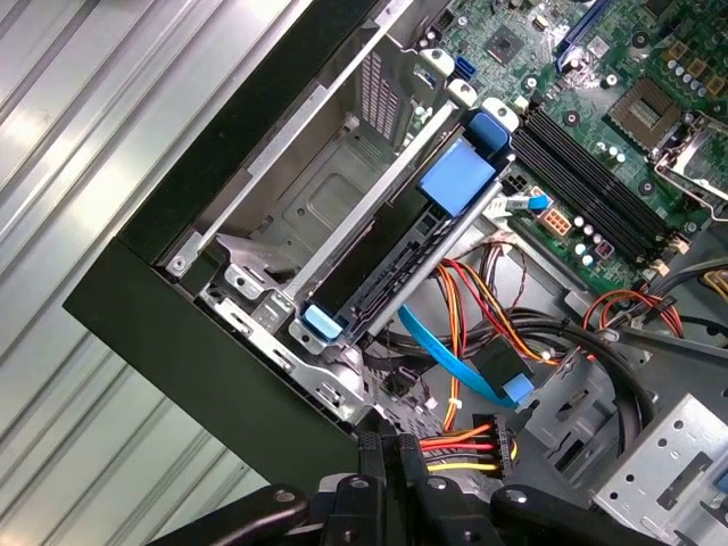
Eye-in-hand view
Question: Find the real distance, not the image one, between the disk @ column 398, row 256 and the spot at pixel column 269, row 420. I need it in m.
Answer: 0.086 meters

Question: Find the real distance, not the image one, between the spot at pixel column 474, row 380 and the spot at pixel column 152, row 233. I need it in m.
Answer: 0.160 meters

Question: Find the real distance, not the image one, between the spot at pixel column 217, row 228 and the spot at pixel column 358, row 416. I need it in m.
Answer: 0.095 meters

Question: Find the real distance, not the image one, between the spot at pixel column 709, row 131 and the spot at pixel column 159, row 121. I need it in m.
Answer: 0.411 meters

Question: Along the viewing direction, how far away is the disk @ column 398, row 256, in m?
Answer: 0.195 meters

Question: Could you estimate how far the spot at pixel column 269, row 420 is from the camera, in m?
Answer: 0.178 meters

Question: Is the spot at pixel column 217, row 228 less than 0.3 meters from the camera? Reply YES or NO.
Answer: YES

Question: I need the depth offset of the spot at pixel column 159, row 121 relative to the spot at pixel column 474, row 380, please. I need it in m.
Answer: 0.125 meters

